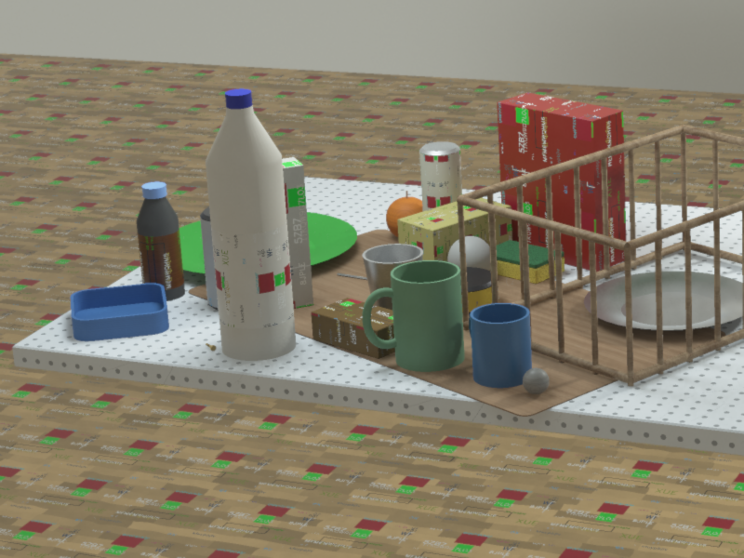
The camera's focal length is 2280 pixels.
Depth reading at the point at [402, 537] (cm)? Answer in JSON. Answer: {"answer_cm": 433}
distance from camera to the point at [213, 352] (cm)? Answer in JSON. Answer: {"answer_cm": 269}
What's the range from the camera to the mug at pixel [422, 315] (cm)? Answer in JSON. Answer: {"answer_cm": 256}
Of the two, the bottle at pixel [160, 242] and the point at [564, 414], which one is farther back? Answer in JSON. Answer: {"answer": "bottle at pixel [160, 242]"}
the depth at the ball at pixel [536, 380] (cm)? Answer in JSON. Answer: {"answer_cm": 248}
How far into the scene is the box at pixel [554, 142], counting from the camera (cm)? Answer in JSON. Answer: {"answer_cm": 286}
